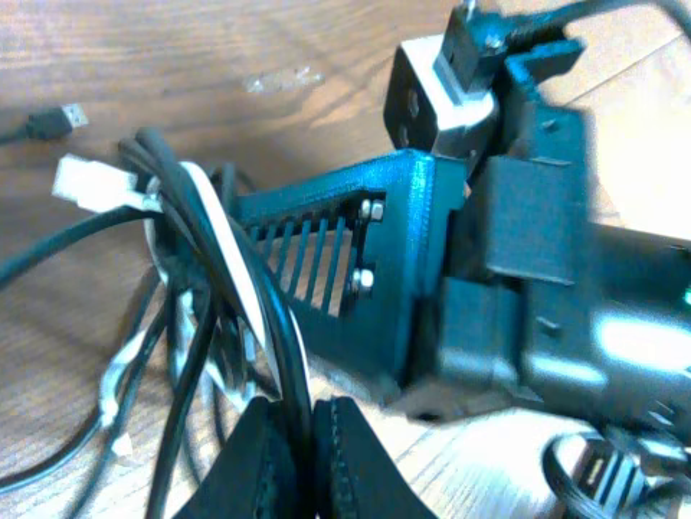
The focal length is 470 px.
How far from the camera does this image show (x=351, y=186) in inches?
4.91

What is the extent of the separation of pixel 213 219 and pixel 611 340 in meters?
0.090

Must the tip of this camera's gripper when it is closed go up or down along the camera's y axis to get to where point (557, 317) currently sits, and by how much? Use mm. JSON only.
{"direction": "up", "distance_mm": 22}

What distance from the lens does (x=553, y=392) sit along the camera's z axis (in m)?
0.100

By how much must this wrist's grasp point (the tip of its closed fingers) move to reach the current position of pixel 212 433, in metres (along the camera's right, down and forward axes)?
(-0.065, 0.062, 0.157)

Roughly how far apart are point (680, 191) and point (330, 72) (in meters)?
0.536

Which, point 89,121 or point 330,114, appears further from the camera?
point 330,114

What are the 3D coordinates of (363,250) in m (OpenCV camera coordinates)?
(0.004, -0.002, 0.121)

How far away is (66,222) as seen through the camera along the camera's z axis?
0.242 m

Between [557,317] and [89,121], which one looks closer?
[557,317]

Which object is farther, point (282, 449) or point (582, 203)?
point (582, 203)

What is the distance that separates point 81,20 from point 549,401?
338 mm

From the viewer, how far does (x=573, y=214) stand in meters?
0.112

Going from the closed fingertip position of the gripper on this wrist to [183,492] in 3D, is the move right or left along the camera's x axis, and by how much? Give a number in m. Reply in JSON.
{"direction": "left", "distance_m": 0.074}

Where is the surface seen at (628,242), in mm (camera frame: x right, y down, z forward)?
(66, -4, 115)

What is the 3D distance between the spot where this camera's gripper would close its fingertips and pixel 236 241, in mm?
41

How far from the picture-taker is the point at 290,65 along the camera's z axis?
39.8cm

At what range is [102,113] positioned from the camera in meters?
0.276

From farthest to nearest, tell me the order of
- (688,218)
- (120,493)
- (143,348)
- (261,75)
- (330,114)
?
(688,218), (330,114), (261,75), (143,348), (120,493)

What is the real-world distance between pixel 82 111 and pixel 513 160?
259 mm

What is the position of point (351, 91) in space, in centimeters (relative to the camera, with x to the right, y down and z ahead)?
(0.5, -15.6, 43.8)

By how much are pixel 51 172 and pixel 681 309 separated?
279 millimetres

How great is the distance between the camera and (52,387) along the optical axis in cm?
21.3

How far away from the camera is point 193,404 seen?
25.1 cm

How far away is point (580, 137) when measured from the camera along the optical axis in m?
0.123

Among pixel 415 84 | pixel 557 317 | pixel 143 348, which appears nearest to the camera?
pixel 557 317

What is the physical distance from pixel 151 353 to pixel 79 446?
0.183ft
